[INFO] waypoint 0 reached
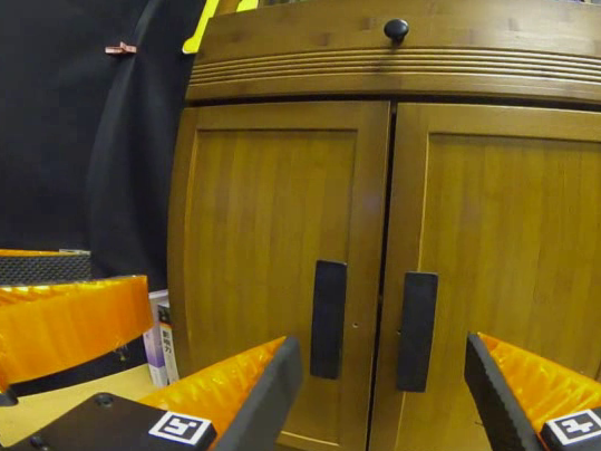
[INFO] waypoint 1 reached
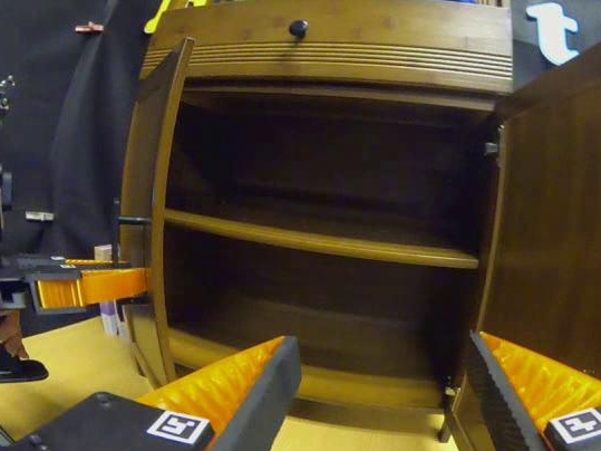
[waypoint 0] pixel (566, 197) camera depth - 26 cm
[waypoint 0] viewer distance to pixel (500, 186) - 29 cm
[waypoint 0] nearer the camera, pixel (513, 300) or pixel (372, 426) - pixel (513, 300)
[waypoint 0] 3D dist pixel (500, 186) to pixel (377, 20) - 25 cm
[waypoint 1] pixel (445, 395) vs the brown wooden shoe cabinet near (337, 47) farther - pixel (445, 395)
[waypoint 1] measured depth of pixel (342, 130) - 81 cm
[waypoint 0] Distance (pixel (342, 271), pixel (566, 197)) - 23 cm
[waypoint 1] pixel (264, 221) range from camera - 60 cm
